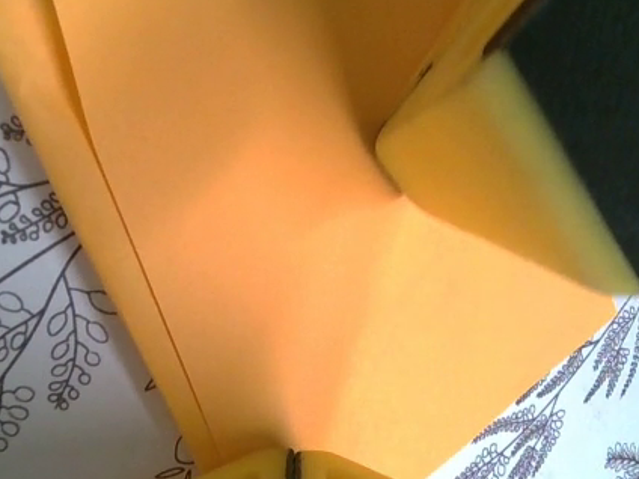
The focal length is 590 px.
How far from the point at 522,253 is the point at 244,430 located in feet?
0.157

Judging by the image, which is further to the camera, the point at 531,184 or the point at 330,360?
the point at 330,360

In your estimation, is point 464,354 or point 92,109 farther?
point 464,354

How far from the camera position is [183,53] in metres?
0.078

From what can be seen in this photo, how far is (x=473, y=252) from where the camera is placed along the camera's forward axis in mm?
112

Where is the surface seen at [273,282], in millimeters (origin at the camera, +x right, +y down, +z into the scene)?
(-7, 7, 89)

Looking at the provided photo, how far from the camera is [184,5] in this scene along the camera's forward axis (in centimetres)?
7.8

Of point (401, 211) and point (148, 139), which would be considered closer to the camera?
point (148, 139)

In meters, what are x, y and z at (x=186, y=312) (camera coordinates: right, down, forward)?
(-0.019, 0.010, 0.081)

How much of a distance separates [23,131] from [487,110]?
0.054 metres

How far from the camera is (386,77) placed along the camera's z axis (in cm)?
9.8

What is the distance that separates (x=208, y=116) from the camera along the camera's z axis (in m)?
0.081

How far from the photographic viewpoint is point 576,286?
0.424 ft

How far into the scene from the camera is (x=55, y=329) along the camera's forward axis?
2.89 inches

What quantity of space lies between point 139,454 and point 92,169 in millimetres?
40

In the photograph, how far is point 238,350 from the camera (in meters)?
0.086

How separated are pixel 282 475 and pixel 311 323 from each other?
0.024 metres

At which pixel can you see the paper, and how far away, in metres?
(244, 205), 0.085 metres
